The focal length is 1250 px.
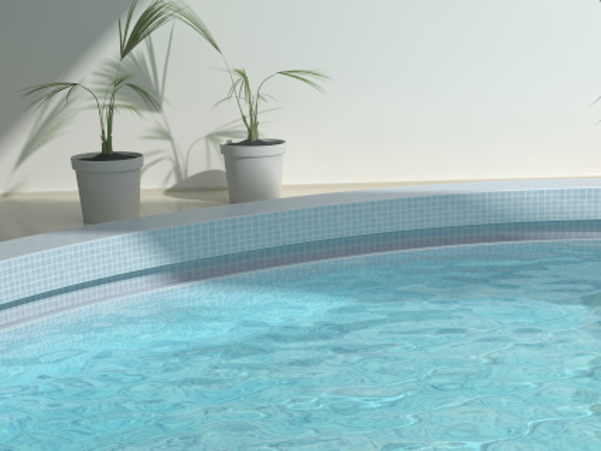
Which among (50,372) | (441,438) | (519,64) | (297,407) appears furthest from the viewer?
(519,64)

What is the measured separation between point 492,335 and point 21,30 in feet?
12.8

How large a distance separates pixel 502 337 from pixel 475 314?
1.36 feet

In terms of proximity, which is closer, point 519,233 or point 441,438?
point 441,438

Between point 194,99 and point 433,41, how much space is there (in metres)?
1.60

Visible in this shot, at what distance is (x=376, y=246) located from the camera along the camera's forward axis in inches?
301

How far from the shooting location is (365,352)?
556cm

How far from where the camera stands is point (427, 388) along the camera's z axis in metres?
5.05

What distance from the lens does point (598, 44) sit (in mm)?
8370

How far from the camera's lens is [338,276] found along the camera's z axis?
23.0ft

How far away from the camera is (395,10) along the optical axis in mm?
8236

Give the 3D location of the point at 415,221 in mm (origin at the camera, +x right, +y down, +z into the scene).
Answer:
(695, -25, 7589)

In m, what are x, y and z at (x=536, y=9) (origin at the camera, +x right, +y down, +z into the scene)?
(1.56, -1.42, 8.30)

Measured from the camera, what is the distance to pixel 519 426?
4588 mm

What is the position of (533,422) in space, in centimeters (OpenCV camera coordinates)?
(88, 74, 463)

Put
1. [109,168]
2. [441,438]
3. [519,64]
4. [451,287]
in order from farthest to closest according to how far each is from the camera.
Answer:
[519,64]
[109,168]
[451,287]
[441,438]

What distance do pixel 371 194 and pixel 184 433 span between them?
3.28m

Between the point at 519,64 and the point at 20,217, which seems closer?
the point at 20,217

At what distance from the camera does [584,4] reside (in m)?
8.32

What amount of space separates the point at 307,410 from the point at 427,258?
2.75m

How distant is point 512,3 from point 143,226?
3.06 m

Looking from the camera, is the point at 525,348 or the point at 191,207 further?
the point at 191,207

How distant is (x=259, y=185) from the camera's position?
7.77 m
